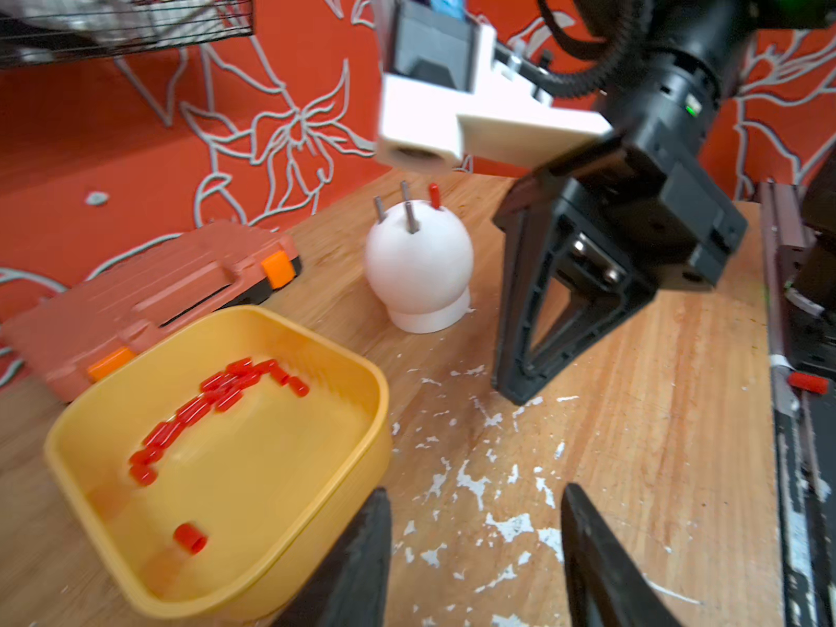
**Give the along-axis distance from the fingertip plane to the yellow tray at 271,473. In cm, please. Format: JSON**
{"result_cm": 13.2}

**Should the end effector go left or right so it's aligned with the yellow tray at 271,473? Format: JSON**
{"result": "left"}

